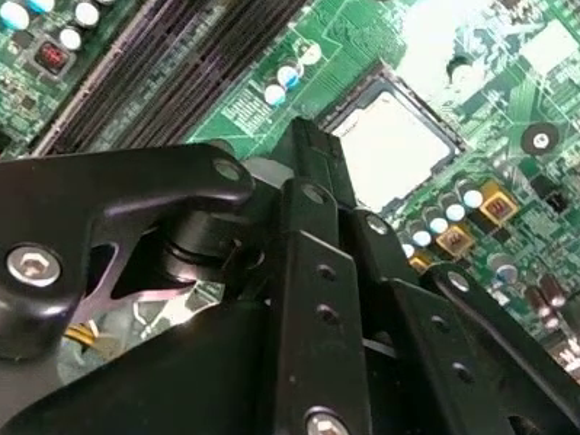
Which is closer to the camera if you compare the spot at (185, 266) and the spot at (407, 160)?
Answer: the spot at (185, 266)
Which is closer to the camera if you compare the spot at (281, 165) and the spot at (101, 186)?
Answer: the spot at (101, 186)
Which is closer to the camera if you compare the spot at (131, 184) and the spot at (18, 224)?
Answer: the spot at (18, 224)
